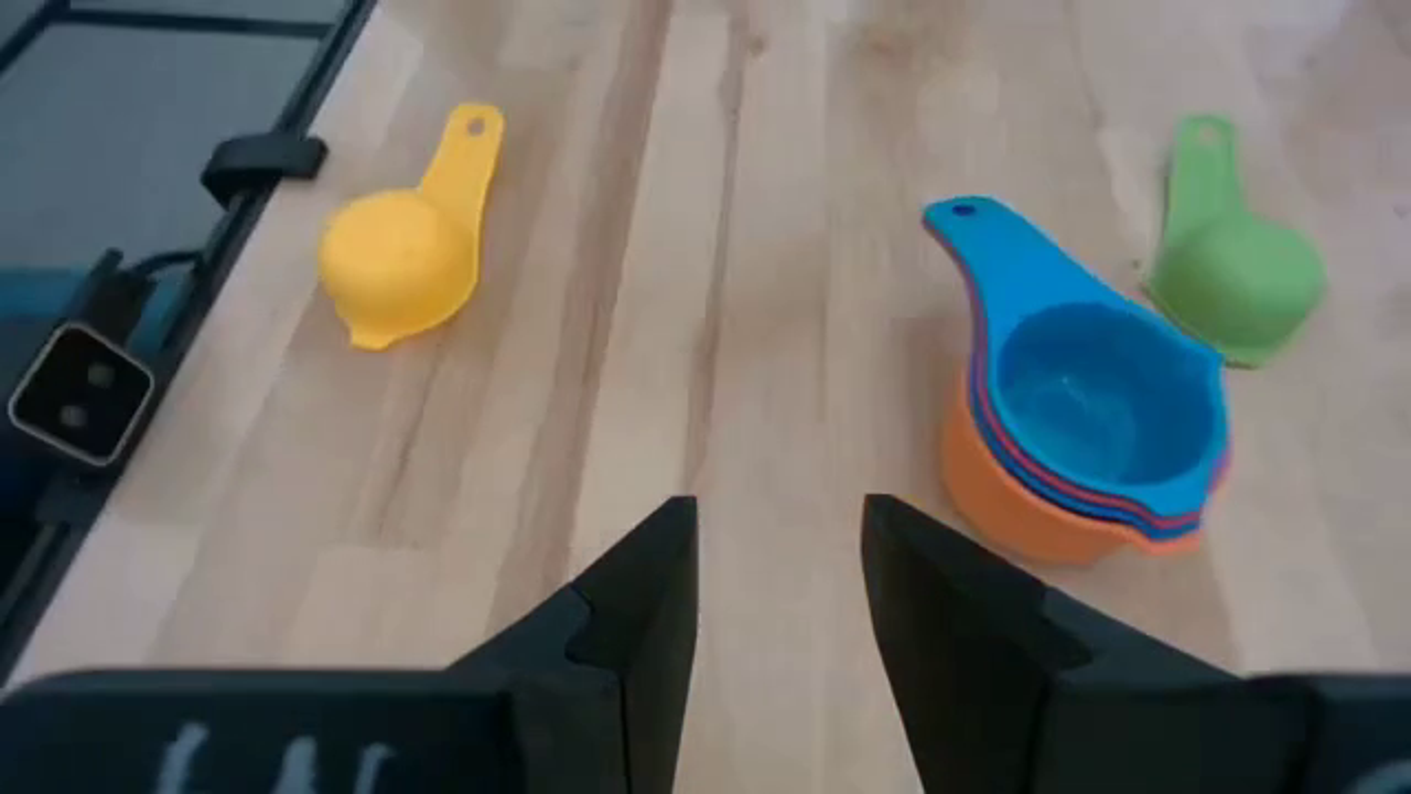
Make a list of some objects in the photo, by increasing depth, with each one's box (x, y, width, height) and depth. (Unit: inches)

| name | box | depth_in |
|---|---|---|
| orange measuring cup | [941, 373, 258, 192] | 9.2 |
| blue measuring cup | [926, 196, 302, 342] | 10.4 |
| green measuring cup | [1146, 115, 179, 251] | 11.1 |
| yellow measuring cup | [320, 104, 185, 247] | 11.3 |

